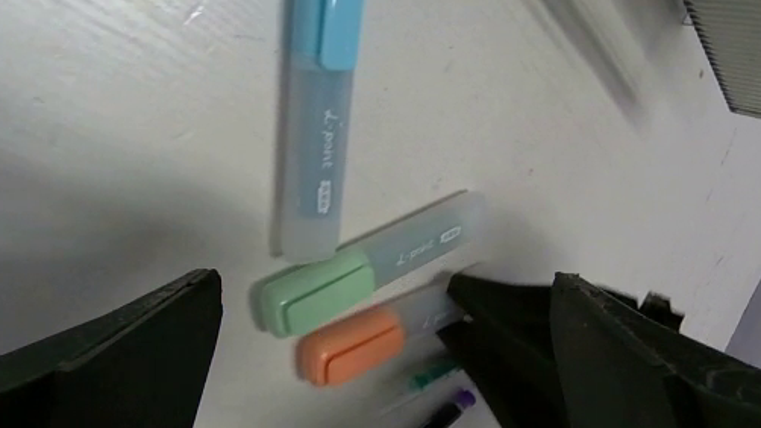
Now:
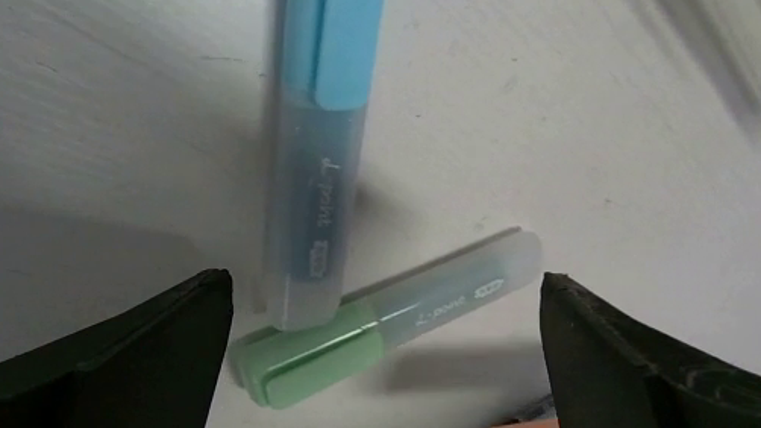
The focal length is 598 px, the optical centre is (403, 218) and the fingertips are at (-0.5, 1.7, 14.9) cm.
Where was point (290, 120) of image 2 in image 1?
[300, 82]
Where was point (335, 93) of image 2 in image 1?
[335, 57]
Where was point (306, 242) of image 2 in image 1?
[315, 181]
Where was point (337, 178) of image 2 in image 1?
[336, 127]
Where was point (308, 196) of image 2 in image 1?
[315, 142]
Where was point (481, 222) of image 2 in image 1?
[437, 183]
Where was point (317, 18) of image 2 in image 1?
[320, 3]
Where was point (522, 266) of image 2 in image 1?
[473, 217]
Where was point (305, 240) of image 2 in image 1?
[313, 180]
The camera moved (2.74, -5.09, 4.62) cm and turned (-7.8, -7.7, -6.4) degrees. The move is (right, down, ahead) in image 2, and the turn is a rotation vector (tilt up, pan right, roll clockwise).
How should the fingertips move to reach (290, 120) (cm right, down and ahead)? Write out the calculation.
Match in image 1: (300, 82)
Lens distortion: small
With the camera's turn undone = (300, 82) rotated by (7.8, 7.7, 6.4) degrees = (400, -11)
Parallax in y = -11 - 120 = -131 px
Pixels from centre = -11 - 218 = -229 px
Depth = (focal length * move down - pixels from centre * move ahead) / parallax = (598 * (-5.09) - (-229) * 4.62) / (-131) = (-3043.82 - (-1057.98)) / (-131) = -1985.84 / (-131) = 15.2 cm
Right of the camera = (x - centre x) * depth / focal length = (290 - 403) * 15.2 / 598 = -2.9 cm
Down from the camera = (y - centre y) * depth / focal length = (120 - 218) * 15.2 / 598 = -2.5 cm
Offset = (right, down, depth) - fingertips = (-2.9, -2.5, 15.2) - (-0.5, 1.7, 14.9) = (-2.4, -4.2, 0.3) cm
Between the fingers? no
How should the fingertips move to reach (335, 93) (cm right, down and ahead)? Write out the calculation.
Match in image 1: (335, 57)
Lens distortion: small
With the camera's turn undone = (335, 57) rotated by (7.8, 7.7, 6.4) degrees = (438, -36)
Parallax in y = -36 - 93 = -129 px
Pixels from centre = -36 - 218 = -254 px
Depth = (focal length * move down - pixels from centre * move ahead) / parallax = (598 * (-5.09) - (-254) * 4.62) / (-129) = (-3043.82 - (-1173.48)) / (-129) = -1870.34 / (-129) = 14.5 cm
Right of the camera = (x - centre x) * depth / focal length = (335 - 403) * 14.5 / 598 = -1.6 cm
Down from the camera = (y - centre y) * depth / focal length = (93 - 218) * 14.5 / 598 = -3.0 cm
Offset = (right, down, depth) - fingertips = (-1.6, -3.0, 14.5) - (-0.5, 1.7, 14.9) = (-1.1, -4.7, -0.4) cm
Between the fingers? no
